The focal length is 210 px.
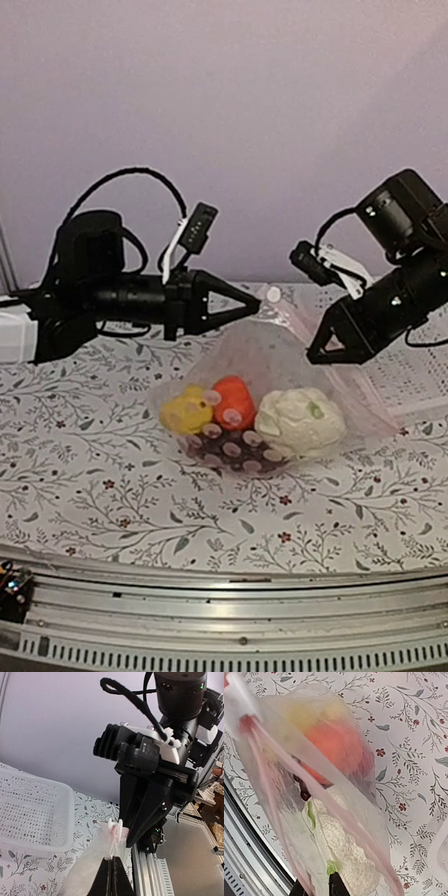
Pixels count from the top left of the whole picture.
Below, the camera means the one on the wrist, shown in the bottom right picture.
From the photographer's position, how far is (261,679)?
1.462 feet

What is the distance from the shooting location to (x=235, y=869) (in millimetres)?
390

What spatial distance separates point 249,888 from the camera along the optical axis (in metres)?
0.379

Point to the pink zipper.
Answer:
[266,770]

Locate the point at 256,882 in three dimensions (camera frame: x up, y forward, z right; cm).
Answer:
(-21.0, 37.8, -16.3)

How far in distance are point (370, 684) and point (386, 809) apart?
0.253 meters

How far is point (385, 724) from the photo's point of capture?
37.3 centimetres

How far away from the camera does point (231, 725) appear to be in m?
0.063

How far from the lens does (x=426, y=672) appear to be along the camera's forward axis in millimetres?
369

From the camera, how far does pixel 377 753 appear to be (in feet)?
1.210

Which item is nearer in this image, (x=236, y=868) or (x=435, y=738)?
(x=435, y=738)

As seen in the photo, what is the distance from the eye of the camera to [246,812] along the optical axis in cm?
40.4

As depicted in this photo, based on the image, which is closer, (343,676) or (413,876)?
(413,876)

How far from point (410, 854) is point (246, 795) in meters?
0.344

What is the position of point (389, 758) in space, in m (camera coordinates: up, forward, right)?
(0.046, 0.364, 0.097)

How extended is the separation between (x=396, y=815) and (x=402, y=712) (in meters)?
0.194

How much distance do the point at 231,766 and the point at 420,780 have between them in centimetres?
39.6

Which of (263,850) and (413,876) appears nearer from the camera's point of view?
(413,876)
